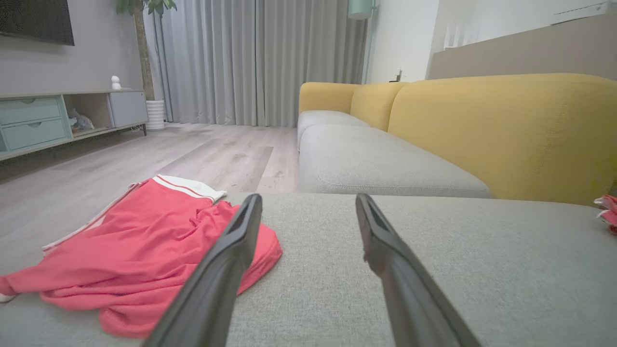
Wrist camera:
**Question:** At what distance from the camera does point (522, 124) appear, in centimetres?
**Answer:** The camera is separated from point (522, 124) by 66.5 cm.

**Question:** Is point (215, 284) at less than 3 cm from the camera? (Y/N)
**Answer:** N

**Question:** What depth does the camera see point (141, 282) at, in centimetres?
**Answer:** The camera sees point (141, 282) at a depth of 22.6 cm.

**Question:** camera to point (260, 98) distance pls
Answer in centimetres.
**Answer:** Point (260, 98) is at a depth of 363.2 cm.

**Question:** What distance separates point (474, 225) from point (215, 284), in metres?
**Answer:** Point (474, 225) and point (215, 284) are 0.432 m apart.

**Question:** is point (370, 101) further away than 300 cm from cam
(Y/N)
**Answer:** N

